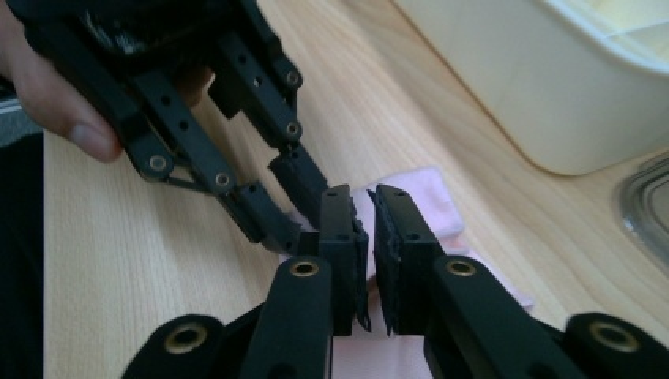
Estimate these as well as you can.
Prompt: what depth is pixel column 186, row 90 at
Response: 0.148 metres.

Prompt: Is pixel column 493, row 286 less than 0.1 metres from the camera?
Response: Yes.

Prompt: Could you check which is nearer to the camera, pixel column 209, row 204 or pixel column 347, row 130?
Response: Pixel column 209, row 204.

